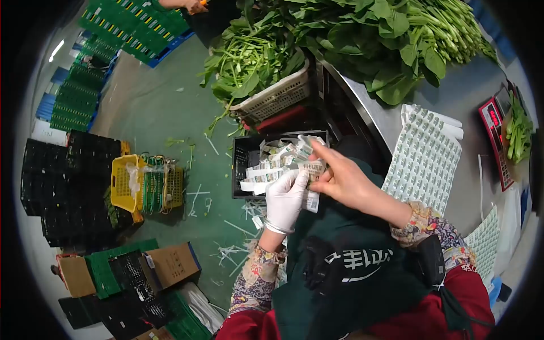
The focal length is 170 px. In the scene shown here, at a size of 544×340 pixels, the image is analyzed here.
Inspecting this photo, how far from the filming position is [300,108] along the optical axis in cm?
94.1

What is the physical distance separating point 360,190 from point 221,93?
2.224ft

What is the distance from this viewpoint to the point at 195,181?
4.572 feet

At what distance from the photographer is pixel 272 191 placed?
271mm

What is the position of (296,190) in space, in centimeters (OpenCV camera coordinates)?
(3.1, 2.8, 27.5)

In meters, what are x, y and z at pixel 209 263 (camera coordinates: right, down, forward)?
(-0.599, 0.806, 1.311)

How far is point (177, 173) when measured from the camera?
1.370 metres

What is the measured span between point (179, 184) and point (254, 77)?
1.186 meters

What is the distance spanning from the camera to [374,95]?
338mm

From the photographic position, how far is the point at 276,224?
0.892 ft

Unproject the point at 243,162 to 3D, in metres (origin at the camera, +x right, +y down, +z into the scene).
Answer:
(-0.236, -0.069, 1.210)

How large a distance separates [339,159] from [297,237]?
0.718ft

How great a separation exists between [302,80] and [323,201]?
1.865ft

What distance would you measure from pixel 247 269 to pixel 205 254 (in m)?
1.337

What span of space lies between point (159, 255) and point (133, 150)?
164.5 cm

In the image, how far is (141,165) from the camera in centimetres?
96.9

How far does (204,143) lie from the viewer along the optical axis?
1399 millimetres

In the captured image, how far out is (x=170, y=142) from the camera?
4.999 ft
